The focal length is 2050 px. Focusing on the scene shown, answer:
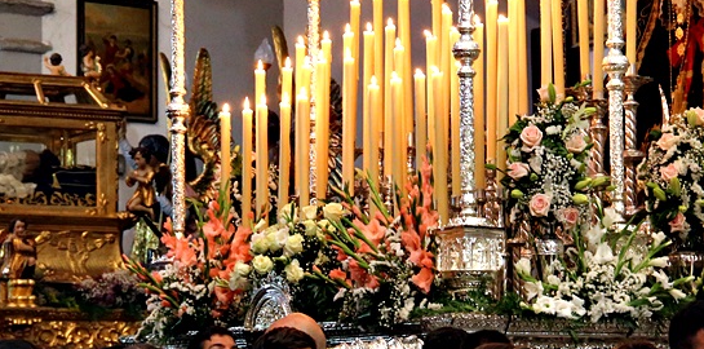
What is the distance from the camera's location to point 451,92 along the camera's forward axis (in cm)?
841

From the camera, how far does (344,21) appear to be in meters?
17.6

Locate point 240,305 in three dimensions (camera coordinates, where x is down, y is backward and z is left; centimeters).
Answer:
(55, -860, 46)

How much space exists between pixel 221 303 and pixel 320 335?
1863 mm

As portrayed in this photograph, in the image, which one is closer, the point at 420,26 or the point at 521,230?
the point at 521,230

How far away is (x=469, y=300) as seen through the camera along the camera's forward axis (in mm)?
6946

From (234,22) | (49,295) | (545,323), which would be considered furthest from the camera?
(234,22)

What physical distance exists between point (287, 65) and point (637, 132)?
175 cm

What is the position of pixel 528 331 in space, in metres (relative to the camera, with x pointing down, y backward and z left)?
(0.53, -6.85, -0.59)

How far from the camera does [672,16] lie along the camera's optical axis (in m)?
9.47

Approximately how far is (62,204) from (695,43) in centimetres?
560

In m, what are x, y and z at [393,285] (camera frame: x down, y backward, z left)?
(0.39, -7.21, -0.14)

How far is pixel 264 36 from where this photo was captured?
1713cm

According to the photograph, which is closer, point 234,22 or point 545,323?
point 545,323

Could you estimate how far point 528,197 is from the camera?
23.7ft

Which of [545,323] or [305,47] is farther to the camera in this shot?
[305,47]

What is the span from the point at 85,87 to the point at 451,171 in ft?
21.4

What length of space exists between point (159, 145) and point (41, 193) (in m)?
1.46

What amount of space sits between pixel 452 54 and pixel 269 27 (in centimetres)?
940

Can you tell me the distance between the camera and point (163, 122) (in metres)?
16.8

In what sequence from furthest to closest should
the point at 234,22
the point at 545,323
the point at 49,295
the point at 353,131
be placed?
the point at 234,22, the point at 49,295, the point at 353,131, the point at 545,323

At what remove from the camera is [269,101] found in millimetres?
17638

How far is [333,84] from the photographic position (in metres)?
16.1
